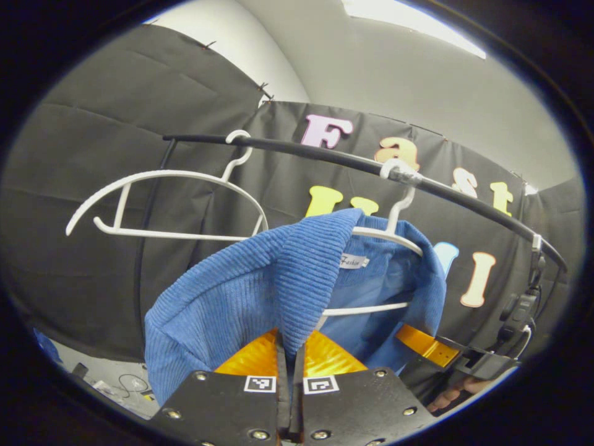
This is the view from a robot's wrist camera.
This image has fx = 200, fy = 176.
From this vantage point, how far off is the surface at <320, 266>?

around 4.9 in

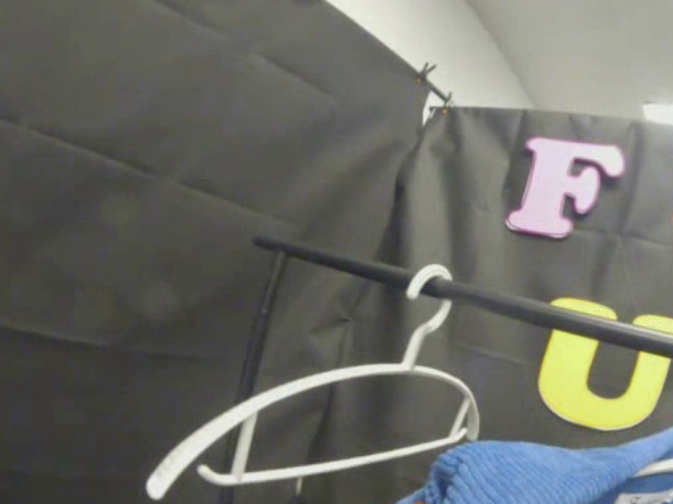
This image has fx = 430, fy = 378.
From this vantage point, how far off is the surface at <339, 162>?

around 45.6 in

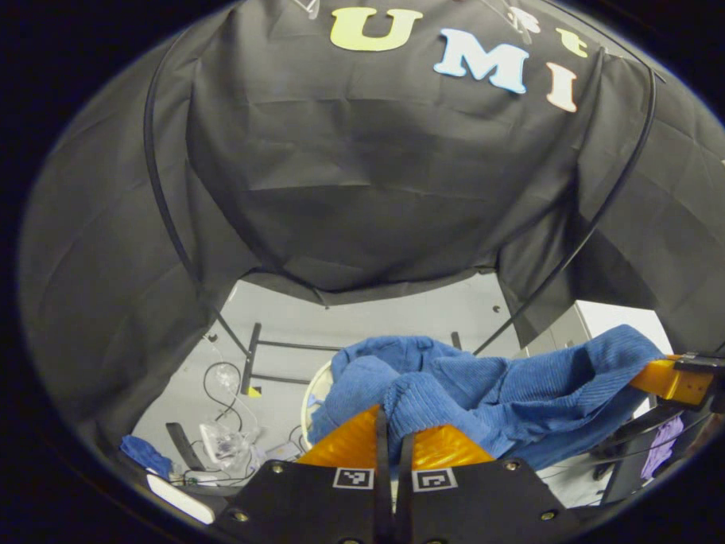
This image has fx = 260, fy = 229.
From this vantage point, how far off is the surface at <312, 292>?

around 45.5 in

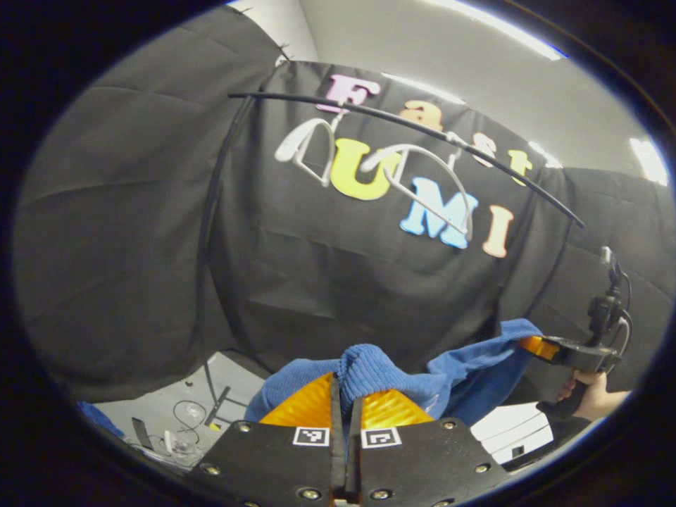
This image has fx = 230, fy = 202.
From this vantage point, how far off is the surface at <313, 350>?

around 44.3 in

